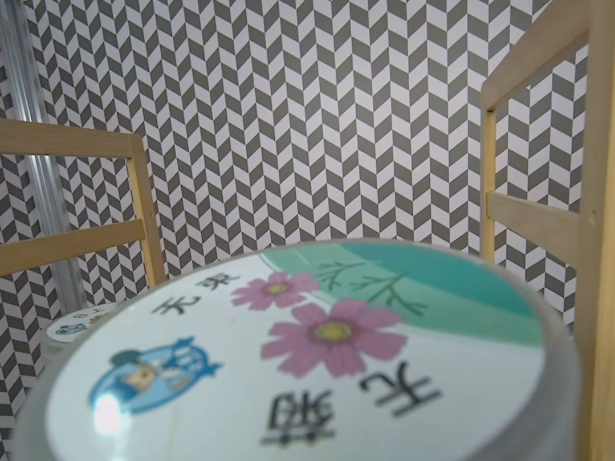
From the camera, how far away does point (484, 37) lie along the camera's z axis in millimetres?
522

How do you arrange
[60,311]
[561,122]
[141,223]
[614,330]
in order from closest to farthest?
[614,330], [141,223], [561,122], [60,311]

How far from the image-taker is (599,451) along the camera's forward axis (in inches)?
5.38

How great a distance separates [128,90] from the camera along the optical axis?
66.7 cm

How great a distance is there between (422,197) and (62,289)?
0.69 metres

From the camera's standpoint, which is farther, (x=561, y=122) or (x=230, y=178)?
(x=230, y=178)

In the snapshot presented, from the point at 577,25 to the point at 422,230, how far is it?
436 millimetres

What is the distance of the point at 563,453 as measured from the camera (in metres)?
0.06

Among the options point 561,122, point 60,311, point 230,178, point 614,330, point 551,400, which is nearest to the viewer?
point 551,400

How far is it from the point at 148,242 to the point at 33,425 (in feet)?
1.20

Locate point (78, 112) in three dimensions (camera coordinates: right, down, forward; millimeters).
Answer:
(-410, -195, 700)

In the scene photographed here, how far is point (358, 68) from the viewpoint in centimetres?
56.6

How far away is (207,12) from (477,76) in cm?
40.5

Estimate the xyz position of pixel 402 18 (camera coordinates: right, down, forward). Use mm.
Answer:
(129, -266, 543)

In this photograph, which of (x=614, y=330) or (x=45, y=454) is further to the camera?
(x=614, y=330)

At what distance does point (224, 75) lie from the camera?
618mm

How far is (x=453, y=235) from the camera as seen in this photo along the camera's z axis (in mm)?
562

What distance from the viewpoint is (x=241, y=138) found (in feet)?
2.05

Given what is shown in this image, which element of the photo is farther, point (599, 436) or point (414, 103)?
point (414, 103)

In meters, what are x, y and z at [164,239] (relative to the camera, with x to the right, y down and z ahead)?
(-0.258, 0.019, 0.691)

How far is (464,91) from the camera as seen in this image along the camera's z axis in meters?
0.54

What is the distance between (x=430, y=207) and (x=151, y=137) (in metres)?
0.47

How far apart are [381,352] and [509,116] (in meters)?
0.55
